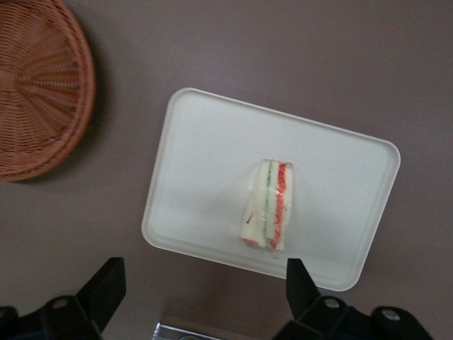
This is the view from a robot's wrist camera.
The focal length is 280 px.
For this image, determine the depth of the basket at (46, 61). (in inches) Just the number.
16.0
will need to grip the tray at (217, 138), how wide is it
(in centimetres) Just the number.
26.8
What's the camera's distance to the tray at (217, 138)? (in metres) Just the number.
0.438
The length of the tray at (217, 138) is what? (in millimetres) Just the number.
382
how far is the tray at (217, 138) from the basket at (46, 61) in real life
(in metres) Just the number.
0.280
